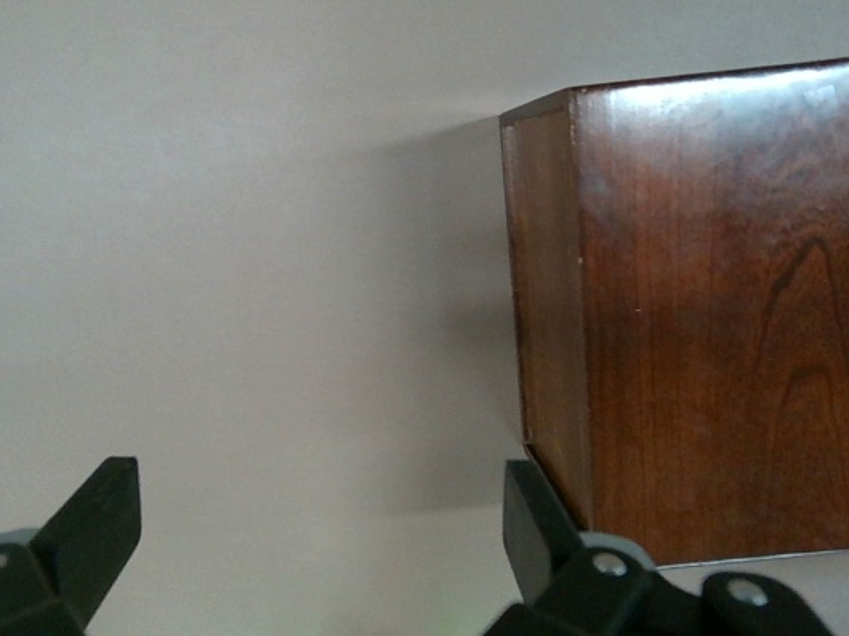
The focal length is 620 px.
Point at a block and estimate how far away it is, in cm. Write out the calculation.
Pixel: (688, 212)
Edge pixels: (682, 77), (720, 557)
Size in the image = sqrt((720 - 682)^2 + (557 - 77)^2) = 482 px
True size ≈ 33.7 cm
Distance from the camera = focal length * true size / size in the image = 620 * 33.7 / 482 = 43.3 cm
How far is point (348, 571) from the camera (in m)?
0.677
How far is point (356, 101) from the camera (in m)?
0.610
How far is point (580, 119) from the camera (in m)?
0.401
